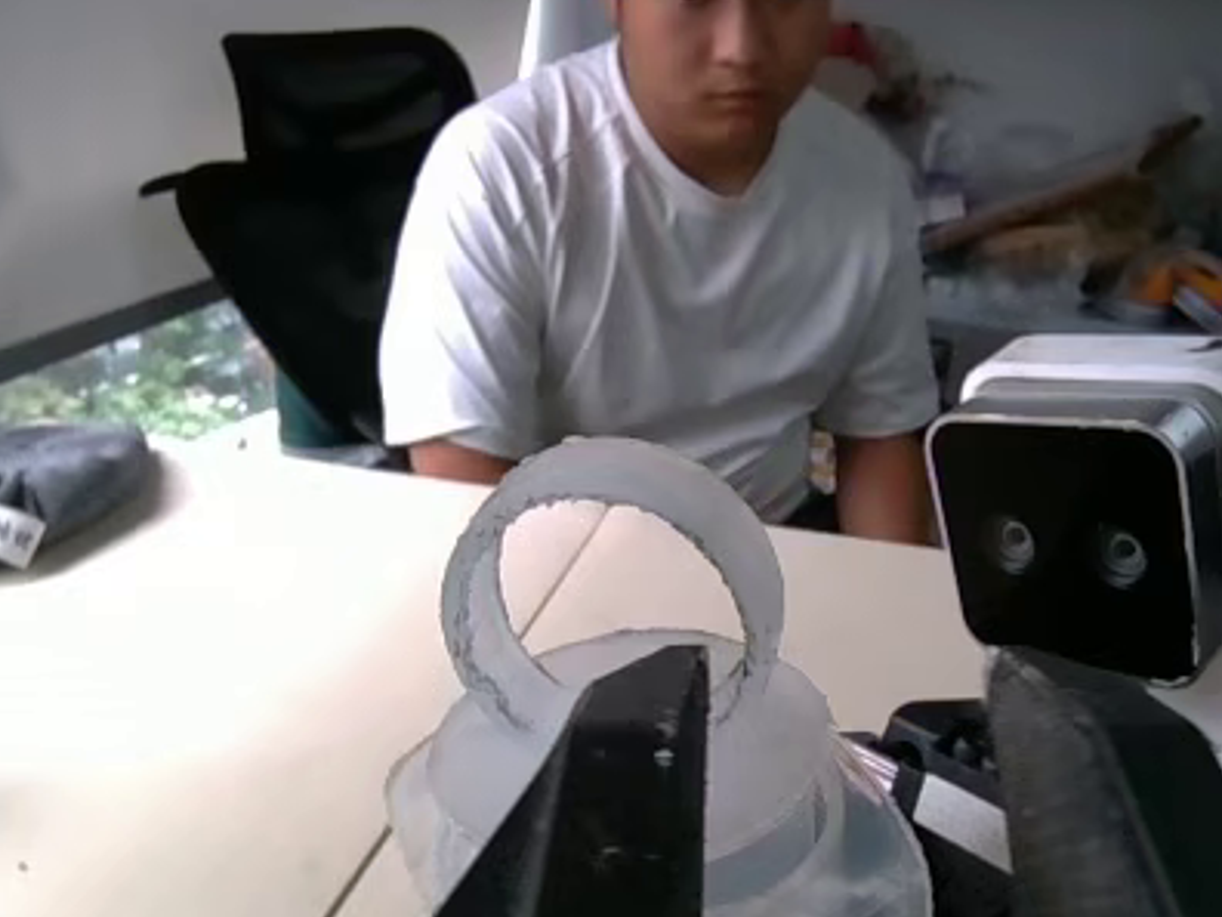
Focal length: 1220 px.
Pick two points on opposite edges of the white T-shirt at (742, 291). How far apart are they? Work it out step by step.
Physical size ≈ 46.8 cm
Edge pixels: (406, 225), (924, 328)
Size in pixels = √((924 − 406)² + (328 − 225)²) = 528 px
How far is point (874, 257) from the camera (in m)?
1.051
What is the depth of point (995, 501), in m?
0.184
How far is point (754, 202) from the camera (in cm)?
98.6
